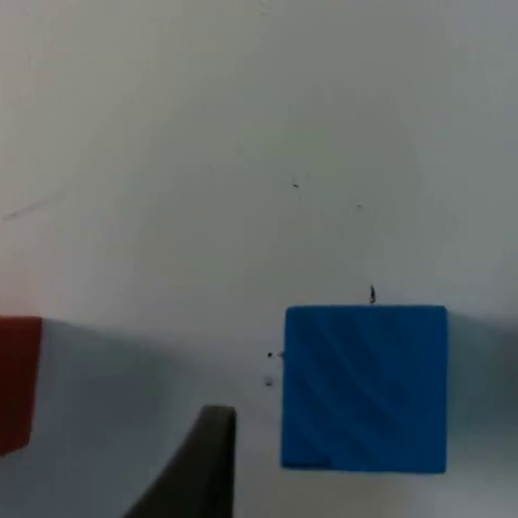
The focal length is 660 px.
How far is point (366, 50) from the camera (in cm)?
27.2
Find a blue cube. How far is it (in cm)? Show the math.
Location: (365, 366)
Endpoints: (363, 470), (365, 305)
Span in pixels = √((365 - 363)² + (470 - 305)²) = 165 px
True span ≈ 5.0 cm
Depth = focal length · true span / span in pixels = 660 · 5.0 / 165 = 20.0 cm
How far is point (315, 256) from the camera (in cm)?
26.4
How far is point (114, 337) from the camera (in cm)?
27.0
